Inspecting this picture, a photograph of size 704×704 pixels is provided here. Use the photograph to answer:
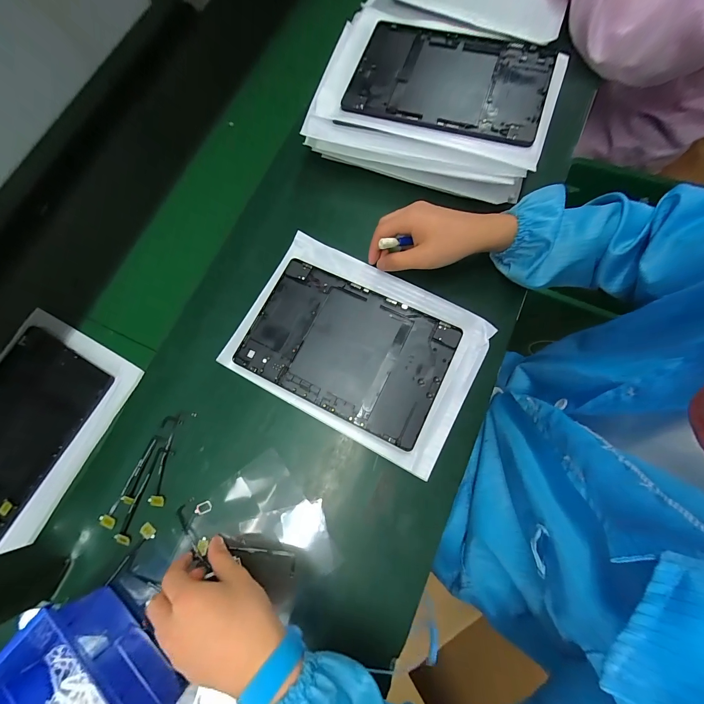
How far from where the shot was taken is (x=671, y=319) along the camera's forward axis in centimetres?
28.3

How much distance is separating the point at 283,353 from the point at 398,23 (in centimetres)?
46.1

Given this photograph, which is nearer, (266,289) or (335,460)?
(335,460)

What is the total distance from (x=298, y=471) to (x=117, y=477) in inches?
8.22

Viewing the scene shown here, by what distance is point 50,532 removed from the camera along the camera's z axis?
333 millimetres

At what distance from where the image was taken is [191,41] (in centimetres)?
61.9

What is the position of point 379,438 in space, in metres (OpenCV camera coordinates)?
(0.031, 0.096, 0.343)

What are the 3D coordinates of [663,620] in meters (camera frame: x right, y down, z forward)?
(0.149, 0.129, 0.147)

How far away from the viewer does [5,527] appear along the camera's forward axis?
350 millimetres

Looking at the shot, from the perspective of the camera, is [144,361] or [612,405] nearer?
[612,405]

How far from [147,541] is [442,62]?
26.02 inches

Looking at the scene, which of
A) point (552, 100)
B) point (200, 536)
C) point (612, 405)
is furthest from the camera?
point (552, 100)

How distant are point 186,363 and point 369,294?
0.808 ft

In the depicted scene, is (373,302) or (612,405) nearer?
(612,405)

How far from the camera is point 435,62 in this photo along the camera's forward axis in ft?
1.257

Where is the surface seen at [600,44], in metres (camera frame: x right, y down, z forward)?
(0.333, -0.412, 0.412)

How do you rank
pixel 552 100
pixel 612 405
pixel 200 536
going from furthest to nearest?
1. pixel 552 100
2. pixel 200 536
3. pixel 612 405

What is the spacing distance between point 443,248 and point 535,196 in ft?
0.377

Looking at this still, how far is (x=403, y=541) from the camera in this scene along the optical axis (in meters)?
0.319

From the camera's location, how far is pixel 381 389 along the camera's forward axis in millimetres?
357

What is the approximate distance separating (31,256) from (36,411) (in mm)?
639

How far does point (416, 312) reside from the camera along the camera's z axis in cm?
37.5

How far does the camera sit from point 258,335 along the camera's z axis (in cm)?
38.4
